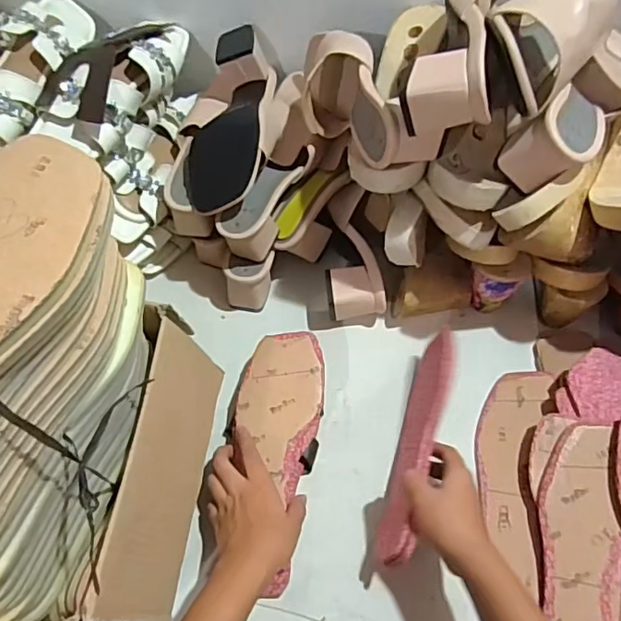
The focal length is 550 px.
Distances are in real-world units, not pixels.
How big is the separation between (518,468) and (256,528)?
0.28 meters

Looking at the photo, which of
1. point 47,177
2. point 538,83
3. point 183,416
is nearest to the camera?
point 47,177

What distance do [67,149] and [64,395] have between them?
0.464ft

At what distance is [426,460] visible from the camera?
51.8 centimetres

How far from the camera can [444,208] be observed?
1.795 feet

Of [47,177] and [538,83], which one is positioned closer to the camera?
[47,177]

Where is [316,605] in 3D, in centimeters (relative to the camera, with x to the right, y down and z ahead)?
(0.6, 27.9, 50.7)

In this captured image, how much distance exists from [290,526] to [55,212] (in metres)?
0.34

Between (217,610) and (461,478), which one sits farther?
(461,478)

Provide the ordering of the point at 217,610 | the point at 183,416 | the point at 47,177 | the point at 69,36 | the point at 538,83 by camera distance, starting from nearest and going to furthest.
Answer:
the point at 47,177 → the point at 217,610 → the point at 183,416 → the point at 538,83 → the point at 69,36

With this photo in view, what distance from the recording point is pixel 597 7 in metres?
0.45

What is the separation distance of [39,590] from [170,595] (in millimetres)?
121

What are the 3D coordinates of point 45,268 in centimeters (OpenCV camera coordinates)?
(-13.0, -2.1, 26.0)

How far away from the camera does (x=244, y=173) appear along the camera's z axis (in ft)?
1.94

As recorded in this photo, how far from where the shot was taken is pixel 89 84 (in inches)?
21.95

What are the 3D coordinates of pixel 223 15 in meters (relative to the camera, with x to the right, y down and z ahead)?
(-0.104, -0.347, 0.657)

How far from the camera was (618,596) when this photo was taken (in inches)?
19.40

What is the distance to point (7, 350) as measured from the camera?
0.814ft

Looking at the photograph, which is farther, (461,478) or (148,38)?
(148,38)

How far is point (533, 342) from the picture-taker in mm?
651

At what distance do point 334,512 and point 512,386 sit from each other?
0.24 m

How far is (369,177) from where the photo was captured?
527 mm

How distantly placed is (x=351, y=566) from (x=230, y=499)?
13.9 cm
